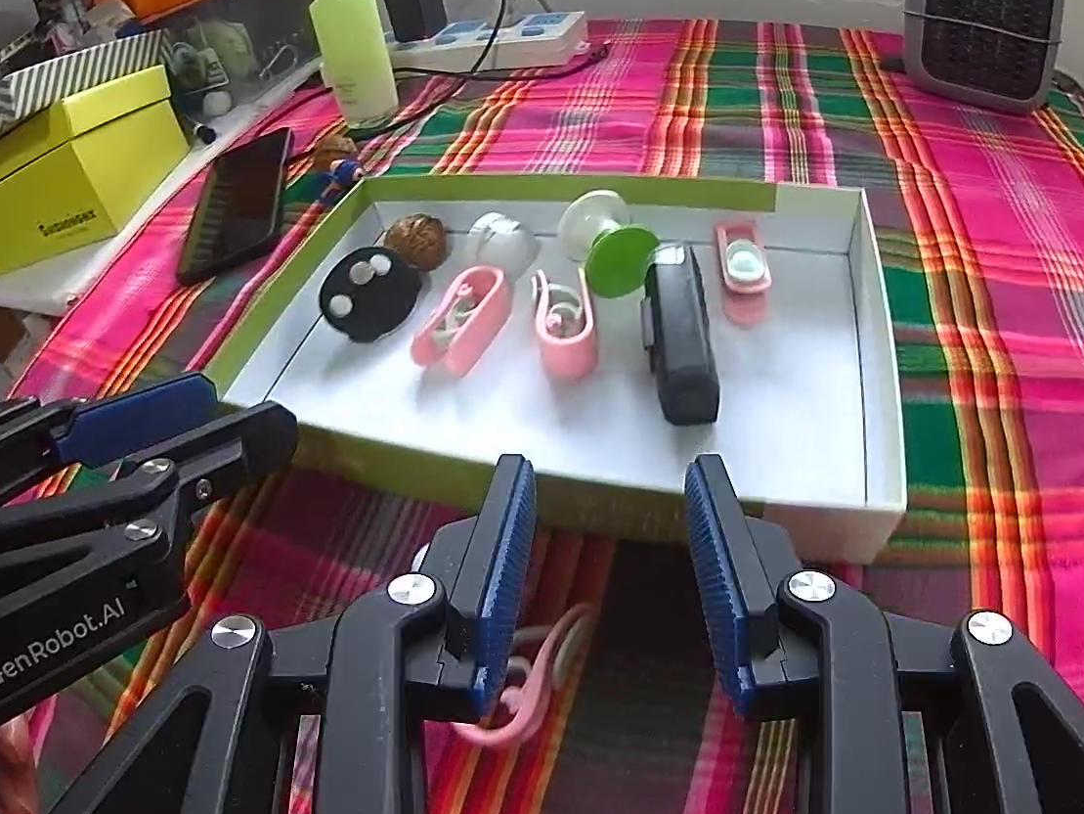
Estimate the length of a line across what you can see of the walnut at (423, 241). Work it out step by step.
Actual span ≈ 3.0 cm
Endpoints: (395, 220), (446, 259)
Span in the image = √((446 - 395)² + (259 - 220)²) = 64 px
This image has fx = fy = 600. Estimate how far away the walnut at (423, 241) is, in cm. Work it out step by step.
Depth = focal length × actual span / span in the image = 600 × 3.0 / 64 = 28.1 cm
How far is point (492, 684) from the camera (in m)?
0.071
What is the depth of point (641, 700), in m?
0.141
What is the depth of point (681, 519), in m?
0.156
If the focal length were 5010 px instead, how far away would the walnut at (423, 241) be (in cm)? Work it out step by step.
Depth = focal length × actual span / span in the image = 5010 × 3.0 / 64 = 234.8 cm
